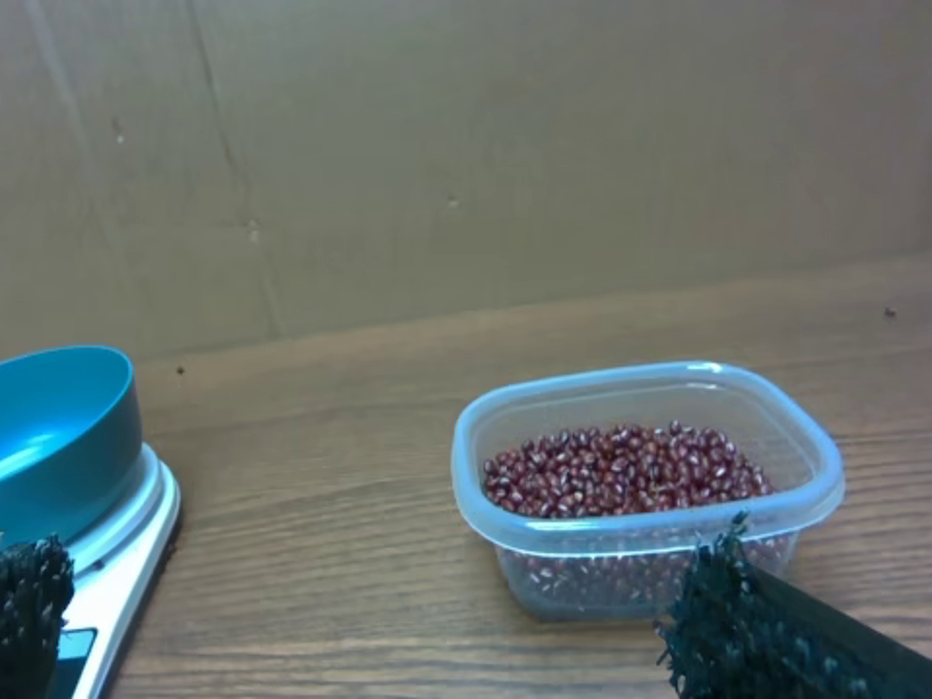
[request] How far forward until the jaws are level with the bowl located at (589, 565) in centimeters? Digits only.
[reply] 12.3
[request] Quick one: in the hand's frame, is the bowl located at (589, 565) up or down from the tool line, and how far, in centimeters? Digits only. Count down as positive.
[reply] 11.5
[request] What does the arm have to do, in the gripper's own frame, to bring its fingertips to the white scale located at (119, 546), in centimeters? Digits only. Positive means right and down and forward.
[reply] [-14.9, 17.9, 20.3]
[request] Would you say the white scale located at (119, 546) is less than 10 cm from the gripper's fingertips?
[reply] nope
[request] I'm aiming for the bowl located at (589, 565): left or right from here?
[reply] right
